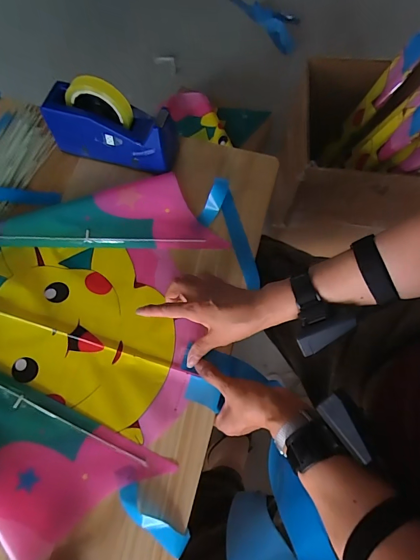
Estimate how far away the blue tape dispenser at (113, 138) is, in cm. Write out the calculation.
Edge pixels: (40, 109), (178, 142)
Actual size ≈ 22.9 cm
Size in pixels = √((178 - 40)² + (142 - 109)²) = 142 px
Focal length ≈ 350 px
Depth = focal length × actual size / size in pixels = 350 × 22.9 / 142 = 56.4 cm
